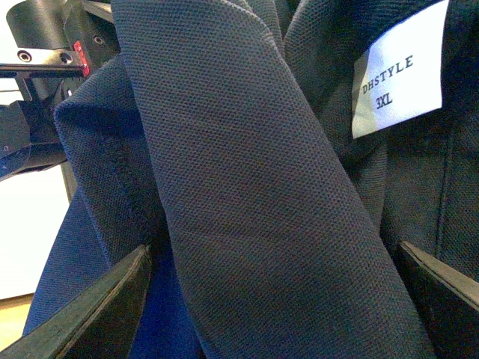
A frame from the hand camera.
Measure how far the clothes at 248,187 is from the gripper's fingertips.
1.3 in away.
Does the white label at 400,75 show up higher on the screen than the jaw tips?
Yes.
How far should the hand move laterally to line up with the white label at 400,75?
For the white label at 400,75: 1.3 in to the right.
